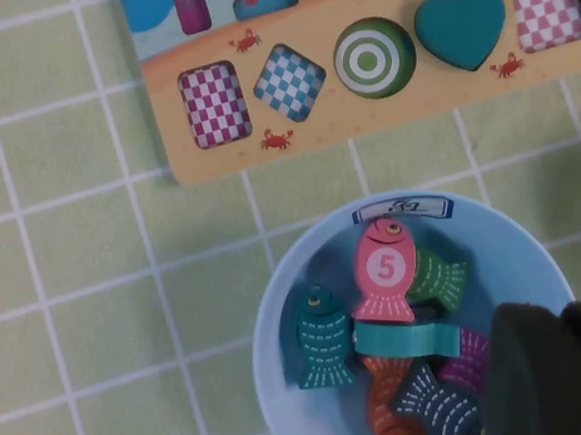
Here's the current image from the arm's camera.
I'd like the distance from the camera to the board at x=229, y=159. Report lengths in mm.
328 mm

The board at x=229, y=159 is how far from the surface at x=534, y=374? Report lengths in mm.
246 mm

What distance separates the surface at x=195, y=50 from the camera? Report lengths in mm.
331 mm

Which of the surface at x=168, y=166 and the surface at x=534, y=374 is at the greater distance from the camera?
the surface at x=168, y=166

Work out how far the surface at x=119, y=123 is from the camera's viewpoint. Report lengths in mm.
332 mm

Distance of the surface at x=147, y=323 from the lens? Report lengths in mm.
325 mm

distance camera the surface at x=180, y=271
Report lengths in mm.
327 mm

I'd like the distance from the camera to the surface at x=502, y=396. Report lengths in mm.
111 mm

